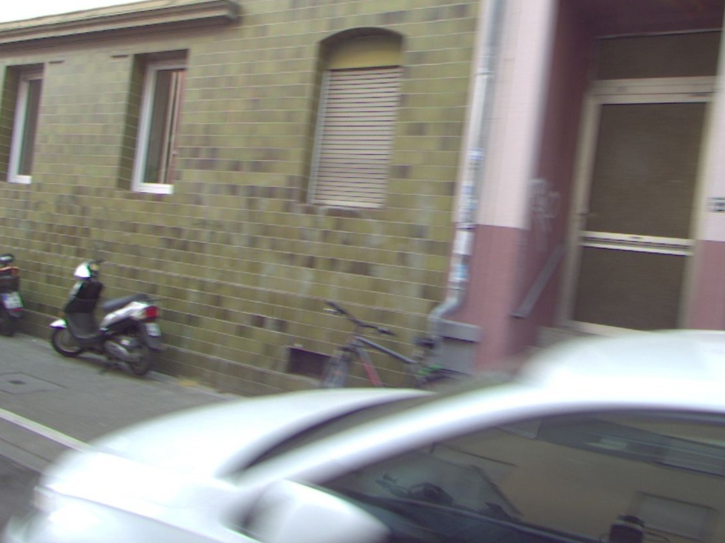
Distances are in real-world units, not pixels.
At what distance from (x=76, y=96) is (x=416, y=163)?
16.3ft

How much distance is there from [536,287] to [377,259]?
4.75 ft

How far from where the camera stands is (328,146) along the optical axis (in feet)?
21.3

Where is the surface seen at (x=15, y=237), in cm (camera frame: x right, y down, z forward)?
(-468, -44, 880)

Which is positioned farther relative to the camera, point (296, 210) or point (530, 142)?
point (296, 210)

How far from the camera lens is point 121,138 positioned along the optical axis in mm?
7813

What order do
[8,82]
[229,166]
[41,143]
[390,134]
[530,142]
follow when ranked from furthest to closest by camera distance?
1. [8,82]
2. [41,143]
3. [229,166]
4. [390,134]
5. [530,142]

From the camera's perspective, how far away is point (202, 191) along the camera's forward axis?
708 centimetres

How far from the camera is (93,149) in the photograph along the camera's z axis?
8.08 m

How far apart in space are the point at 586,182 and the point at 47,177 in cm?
667

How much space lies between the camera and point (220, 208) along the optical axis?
690 cm

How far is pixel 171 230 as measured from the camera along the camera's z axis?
7244 millimetres

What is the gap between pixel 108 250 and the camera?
7.77 meters

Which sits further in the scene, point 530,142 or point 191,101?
point 191,101

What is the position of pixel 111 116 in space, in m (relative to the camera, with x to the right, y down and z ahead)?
(-3.05, -1.81, 7.93)

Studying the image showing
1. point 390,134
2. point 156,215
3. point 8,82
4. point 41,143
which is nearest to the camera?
point 390,134

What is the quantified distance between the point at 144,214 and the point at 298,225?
7.26 feet

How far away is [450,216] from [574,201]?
5.04ft

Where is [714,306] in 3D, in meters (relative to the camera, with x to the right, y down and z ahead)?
(2.43, 0.23, 4.49)

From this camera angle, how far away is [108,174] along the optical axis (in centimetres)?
788

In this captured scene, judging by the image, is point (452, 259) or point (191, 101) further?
point (191, 101)

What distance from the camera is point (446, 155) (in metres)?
5.58

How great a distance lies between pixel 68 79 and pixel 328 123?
4.01 metres
